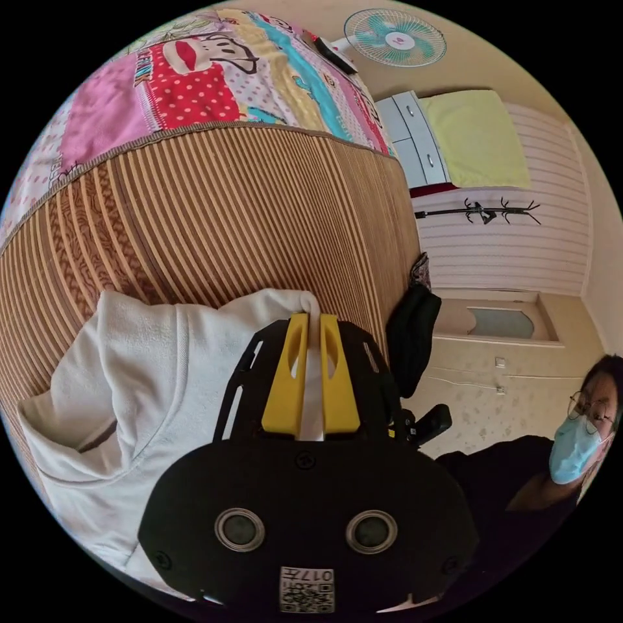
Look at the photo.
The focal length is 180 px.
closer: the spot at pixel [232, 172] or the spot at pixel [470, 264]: spot at pixel [232, 172]
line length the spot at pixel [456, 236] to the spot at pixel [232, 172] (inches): 98.9
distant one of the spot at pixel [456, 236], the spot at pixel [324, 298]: spot at pixel [456, 236]
